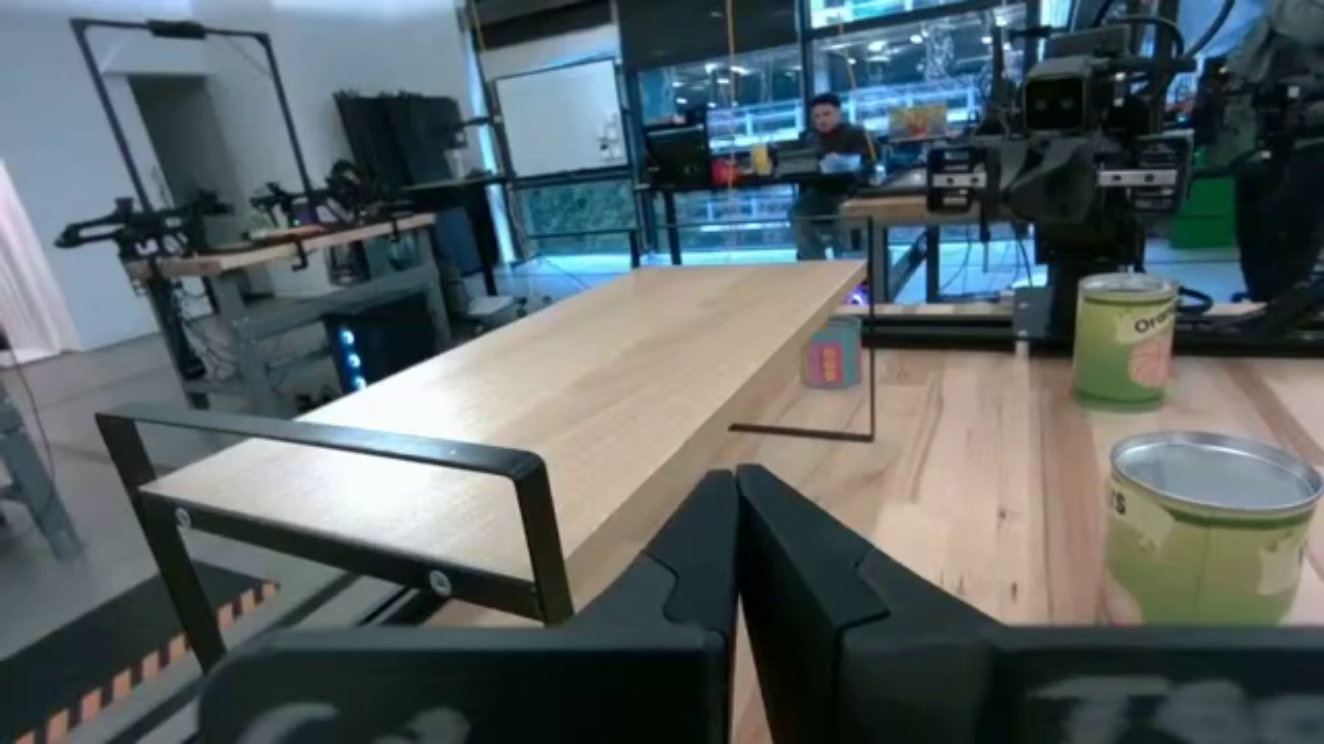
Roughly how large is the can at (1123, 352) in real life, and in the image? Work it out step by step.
Physical size ≈ 10.7 cm
Edges: (1119, 405), (1130, 273)
Apparent size = √((1130 - 1119)² + (405 - 273)²) = 132 px
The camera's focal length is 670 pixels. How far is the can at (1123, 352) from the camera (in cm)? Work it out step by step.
Depth = focal length × physical size / apparent size = 670 × 10.7 / 132 = 54.3 cm
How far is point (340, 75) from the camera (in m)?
4.143
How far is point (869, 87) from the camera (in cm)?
388.3
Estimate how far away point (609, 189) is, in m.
4.589
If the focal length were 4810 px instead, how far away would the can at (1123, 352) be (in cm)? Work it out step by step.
Depth = focal length × physical size / apparent size = 4810 × 10.7 / 132 = 389.9 cm
